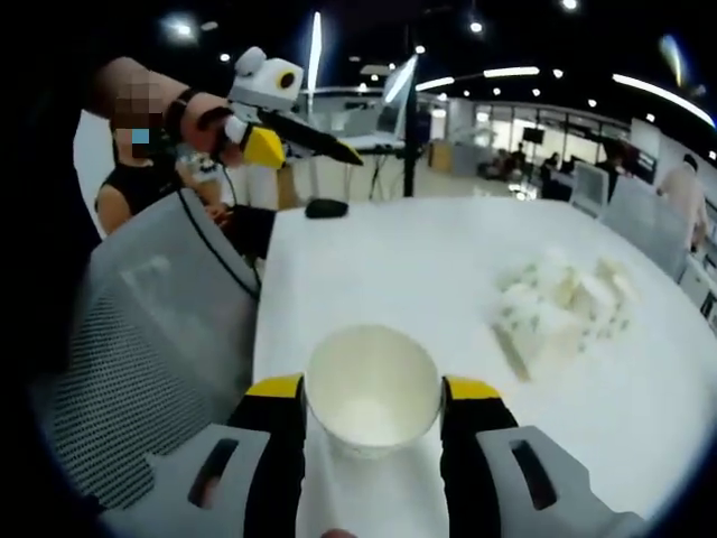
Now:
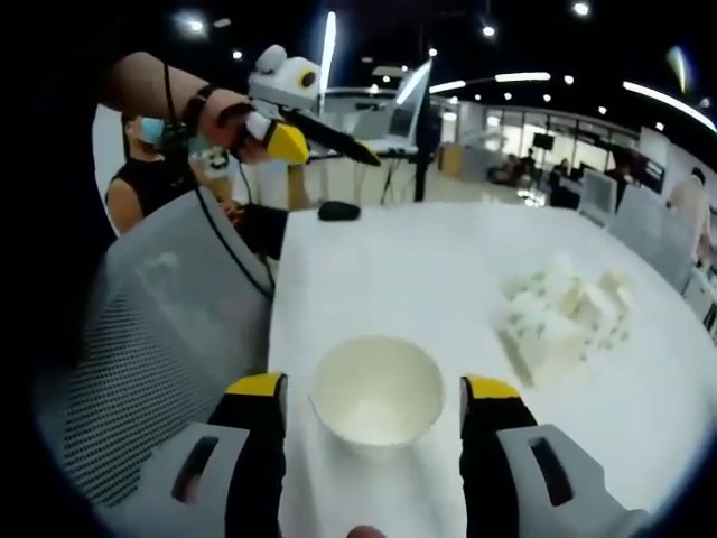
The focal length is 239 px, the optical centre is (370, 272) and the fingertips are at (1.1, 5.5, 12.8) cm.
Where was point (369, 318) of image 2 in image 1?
[356, 314]
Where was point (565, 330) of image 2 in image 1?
[560, 322]
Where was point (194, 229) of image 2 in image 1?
[177, 231]
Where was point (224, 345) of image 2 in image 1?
[213, 347]
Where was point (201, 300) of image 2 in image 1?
[188, 303]
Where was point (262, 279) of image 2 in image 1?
[248, 279]
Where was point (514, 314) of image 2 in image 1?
[507, 307]
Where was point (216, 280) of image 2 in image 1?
[201, 281]
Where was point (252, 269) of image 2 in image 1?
[238, 270]
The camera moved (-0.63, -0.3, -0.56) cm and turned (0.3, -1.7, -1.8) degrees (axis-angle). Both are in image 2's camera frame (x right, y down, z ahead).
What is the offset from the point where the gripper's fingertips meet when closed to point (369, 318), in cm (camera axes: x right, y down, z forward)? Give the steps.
In image 1: (356, 314)
Lens distortion: small
With the camera's turn undone = (356, 314) rotated by (-0.3, 1.7, 1.8) degrees = (362, 315)
Parallax in x = 362 - 369 = -7 px, too small to triangulate
Depth by eye ≈ 27.0 cm
Right of the camera = (x - centre x) · depth / focal length = (369 - 370) · 27.0 / 239 = -0.1 cm
Down from the camera = (y - centre y) · depth / focal length = (318 - 272) · 27.0 / 239 = 5.2 cm
Offset = (right, down, depth) - fingertips = (-0.1, 5.2, 27.0) - (1.1, 5.5, 12.8) = (-1.2, -0.3, 14.2) cm
If I closed now, would that point be between the fingertips? no
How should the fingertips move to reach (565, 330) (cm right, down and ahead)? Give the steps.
In image 1: (560, 322)
Lens distortion: too large to triangulate
Depth by eye ≈ 15.8 cm
Right of the camera ≈ 17.6 cm
Down from the camera ≈ 5.3 cm
Offset = (right, down, depth) - fingertips = (17.6, 5.3, 15.8) - (1.1, 5.5, 12.8) = (16.5, -0.2, 3.0) cm
If I closed now, would that point be between the fingertips? no
